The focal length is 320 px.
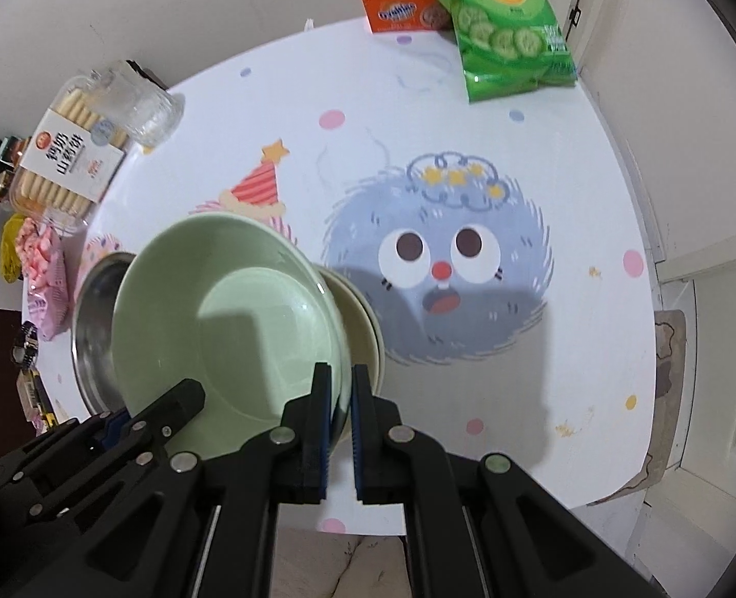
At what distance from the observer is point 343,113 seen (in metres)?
0.254

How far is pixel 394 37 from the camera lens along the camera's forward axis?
0.254m

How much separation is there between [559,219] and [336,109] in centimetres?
21.8

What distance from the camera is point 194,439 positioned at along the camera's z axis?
0.129 meters

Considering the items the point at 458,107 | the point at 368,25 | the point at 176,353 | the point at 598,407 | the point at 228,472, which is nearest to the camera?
the point at 228,472

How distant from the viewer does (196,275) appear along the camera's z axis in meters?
0.134

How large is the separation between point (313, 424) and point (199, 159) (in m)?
0.315

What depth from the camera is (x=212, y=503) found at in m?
0.059

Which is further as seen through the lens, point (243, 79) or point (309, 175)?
point (243, 79)

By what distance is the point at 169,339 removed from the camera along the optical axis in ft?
0.447

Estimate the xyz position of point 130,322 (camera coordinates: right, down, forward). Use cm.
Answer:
(-10.8, 1.1, 11.5)

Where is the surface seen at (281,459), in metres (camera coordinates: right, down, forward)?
(-0.021, 0.040, 0.069)

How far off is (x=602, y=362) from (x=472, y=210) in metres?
0.162

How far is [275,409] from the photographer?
0.153 meters

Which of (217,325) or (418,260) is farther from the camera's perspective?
(418,260)

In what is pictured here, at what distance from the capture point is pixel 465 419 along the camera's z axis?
0.702ft

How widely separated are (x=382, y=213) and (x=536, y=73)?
197 mm
